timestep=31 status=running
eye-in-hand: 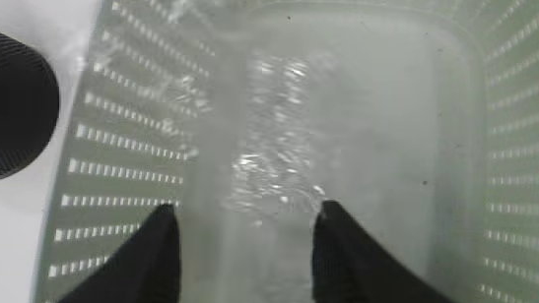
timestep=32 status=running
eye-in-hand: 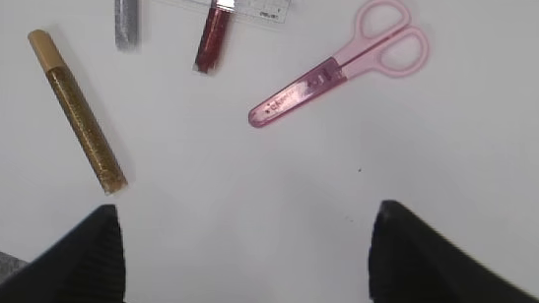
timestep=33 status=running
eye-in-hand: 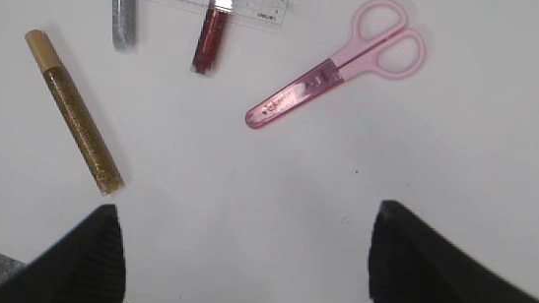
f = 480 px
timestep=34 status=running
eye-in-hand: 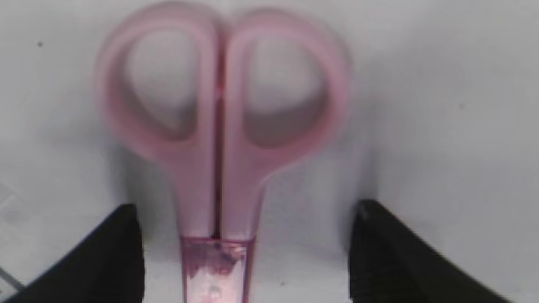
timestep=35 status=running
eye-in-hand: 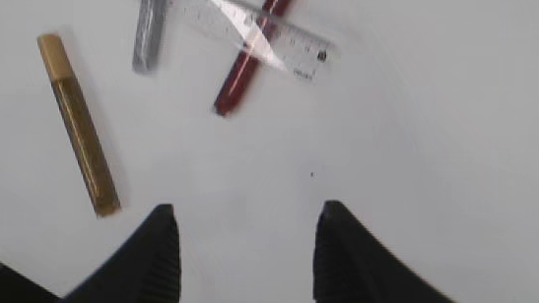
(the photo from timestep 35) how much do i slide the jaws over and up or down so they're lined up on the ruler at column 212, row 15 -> 16 millimeters left; 6 millimeters up
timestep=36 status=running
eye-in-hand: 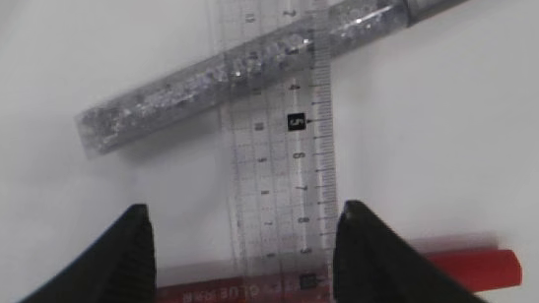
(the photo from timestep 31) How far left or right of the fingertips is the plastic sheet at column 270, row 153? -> 14 millimeters right
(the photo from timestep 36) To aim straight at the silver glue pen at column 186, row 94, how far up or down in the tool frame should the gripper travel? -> 24 millimeters up
